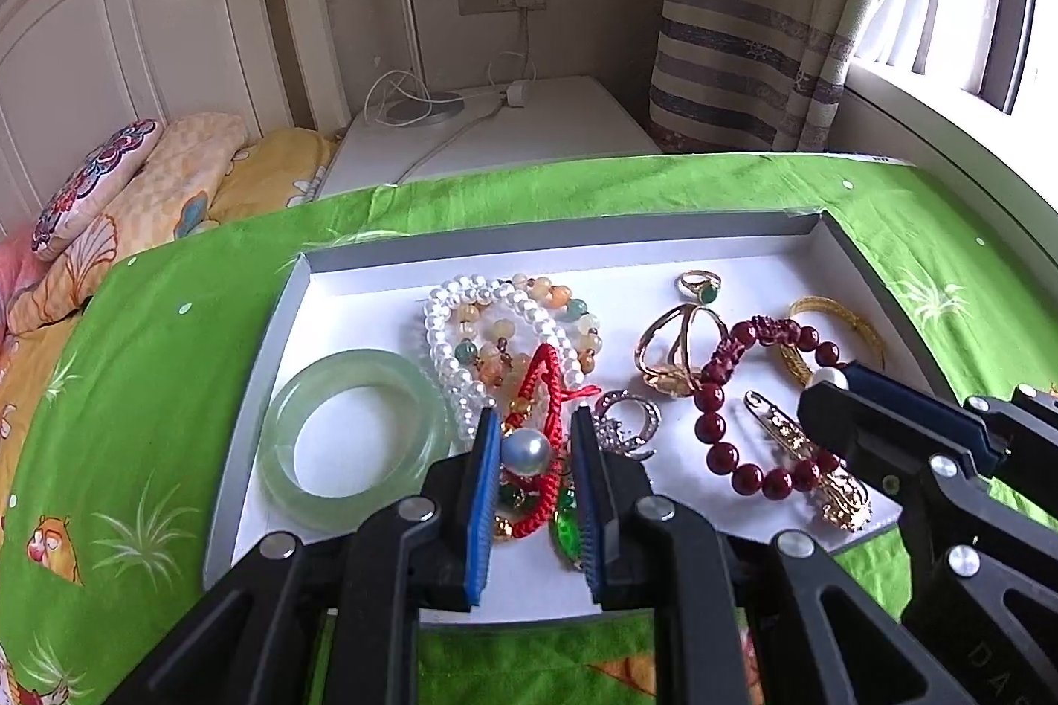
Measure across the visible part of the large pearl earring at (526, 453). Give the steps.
Actual span ≈ 1.4 cm
Endpoints: (526, 427), (526, 478)
Span in pixels = 478 - 427 = 51 px
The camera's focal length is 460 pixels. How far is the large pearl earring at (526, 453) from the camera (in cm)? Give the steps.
Depth = focal length × actual span / span in pixels = 460 × 1.4 / 51 = 12.6 cm
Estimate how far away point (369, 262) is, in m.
0.221
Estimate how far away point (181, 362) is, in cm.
20.1
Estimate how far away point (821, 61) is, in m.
0.393
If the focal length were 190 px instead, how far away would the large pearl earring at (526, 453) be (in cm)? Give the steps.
Depth = focal length × actual span / span in pixels = 190 × 1.4 / 51 = 5.2 cm
